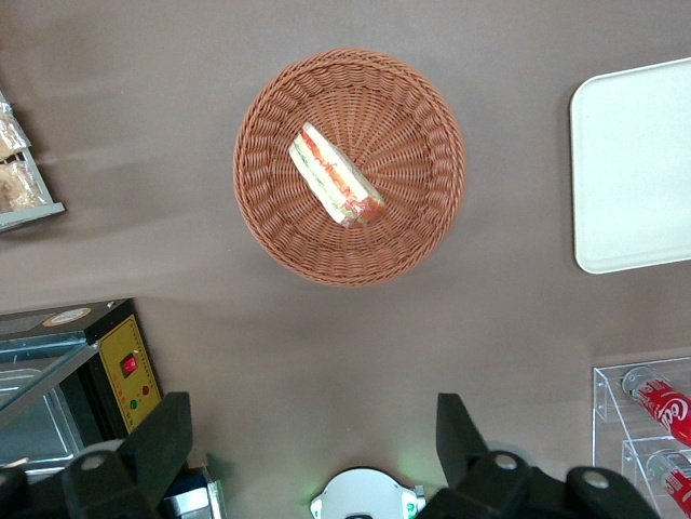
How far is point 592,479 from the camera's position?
95 mm

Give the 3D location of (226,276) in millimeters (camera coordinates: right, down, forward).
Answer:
(-184, 17, 632)

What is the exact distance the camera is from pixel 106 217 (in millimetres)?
613

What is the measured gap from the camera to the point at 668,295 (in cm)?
61.0

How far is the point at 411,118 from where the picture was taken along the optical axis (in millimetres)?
541

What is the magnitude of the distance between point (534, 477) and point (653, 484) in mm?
822

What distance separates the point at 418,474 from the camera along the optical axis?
0.722 metres

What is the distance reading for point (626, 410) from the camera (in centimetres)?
66.5

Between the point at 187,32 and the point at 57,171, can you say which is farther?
the point at 57,171

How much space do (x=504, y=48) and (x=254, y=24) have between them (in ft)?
1.048

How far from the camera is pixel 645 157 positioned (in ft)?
1.819

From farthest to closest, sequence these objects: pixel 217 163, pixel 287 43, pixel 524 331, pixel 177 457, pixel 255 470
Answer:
pixel 255 470 > pixel 524 331 > pixel 217 163 > pixel 287 43 > pixel 177 457

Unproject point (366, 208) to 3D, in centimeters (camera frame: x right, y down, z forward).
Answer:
(2.0, -6.3, 46.7)

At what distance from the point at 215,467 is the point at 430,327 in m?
0.458

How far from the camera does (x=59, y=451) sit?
0.581 metres

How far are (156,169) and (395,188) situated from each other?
1.109 feet

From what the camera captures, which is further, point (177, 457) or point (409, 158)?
point (409, 158)

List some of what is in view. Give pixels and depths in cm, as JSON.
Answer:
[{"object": "sandwich", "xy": [336, 176], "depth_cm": 48.1}, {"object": "basket", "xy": [260, 231], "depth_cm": 55.3}]
